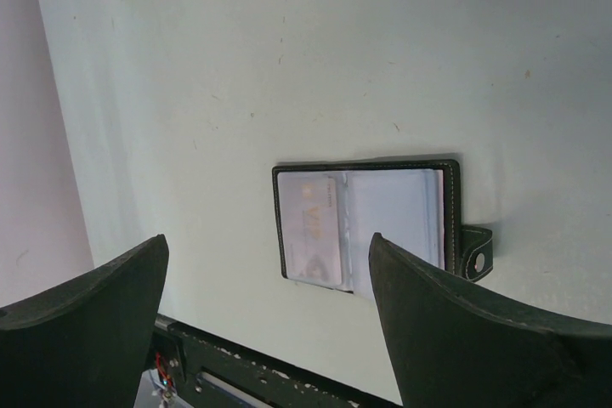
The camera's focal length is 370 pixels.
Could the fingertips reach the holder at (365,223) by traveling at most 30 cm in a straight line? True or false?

True.

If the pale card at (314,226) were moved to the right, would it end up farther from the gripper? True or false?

True.

